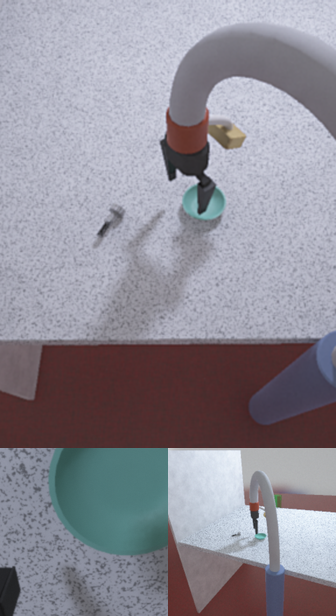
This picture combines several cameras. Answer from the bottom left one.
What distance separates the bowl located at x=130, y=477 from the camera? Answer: 13.5 cm
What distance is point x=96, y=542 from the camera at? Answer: 13.8 cm
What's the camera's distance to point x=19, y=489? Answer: 14.5 cm
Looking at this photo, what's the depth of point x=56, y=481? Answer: 12.2 cm
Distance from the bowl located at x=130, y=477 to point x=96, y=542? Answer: 3.9 cm
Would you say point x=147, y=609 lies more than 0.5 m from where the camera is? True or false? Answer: false
